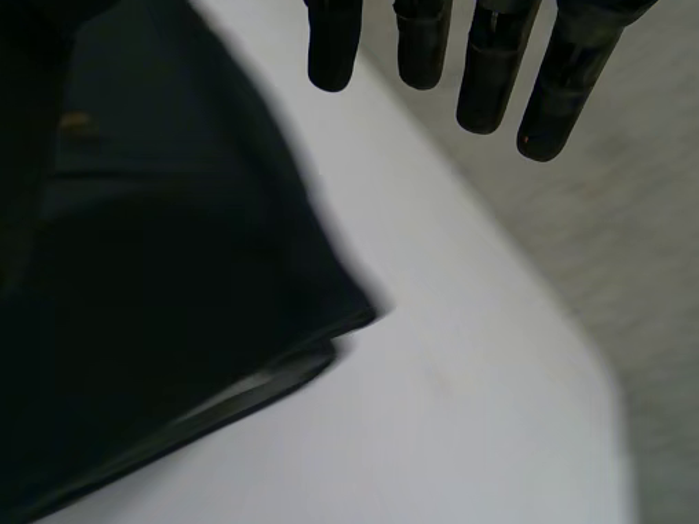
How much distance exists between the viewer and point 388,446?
313 millimetres

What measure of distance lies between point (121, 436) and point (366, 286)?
22.1 cm

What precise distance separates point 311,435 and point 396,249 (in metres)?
0.228

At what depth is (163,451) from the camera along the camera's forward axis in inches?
8.16

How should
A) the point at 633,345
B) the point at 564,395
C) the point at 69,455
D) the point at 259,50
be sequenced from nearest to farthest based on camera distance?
the point at 69,455, the point at 259,50, the point at 564,395, the point at 633,345

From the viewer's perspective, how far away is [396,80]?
708 millimetres

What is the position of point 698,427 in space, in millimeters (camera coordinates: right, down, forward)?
(442, 210, 705)

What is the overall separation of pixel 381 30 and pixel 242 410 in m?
0.579

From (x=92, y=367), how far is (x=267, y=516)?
0.320 ft

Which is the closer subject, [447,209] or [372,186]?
[372,186]

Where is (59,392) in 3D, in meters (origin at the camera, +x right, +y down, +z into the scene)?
(-0.106, 0.048, 0.189)

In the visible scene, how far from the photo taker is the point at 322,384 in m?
0.301

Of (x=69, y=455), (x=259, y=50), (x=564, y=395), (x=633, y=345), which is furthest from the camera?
(x=633, y=345)

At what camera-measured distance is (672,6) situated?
1.910 feet

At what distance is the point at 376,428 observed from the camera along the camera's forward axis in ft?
1.028

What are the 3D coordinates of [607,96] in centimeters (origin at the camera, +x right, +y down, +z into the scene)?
(28.7, -18.4, 62.7)

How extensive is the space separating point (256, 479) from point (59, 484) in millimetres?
85

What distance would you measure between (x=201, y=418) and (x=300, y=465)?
59 millimetres

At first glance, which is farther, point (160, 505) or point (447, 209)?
point (447, 209)

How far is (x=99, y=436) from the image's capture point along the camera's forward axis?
19.1 centimetres

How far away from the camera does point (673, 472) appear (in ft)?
2.410

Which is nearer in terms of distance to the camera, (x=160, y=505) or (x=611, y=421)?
(x=160, y=505)

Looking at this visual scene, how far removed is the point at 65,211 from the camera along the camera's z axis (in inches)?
9.23
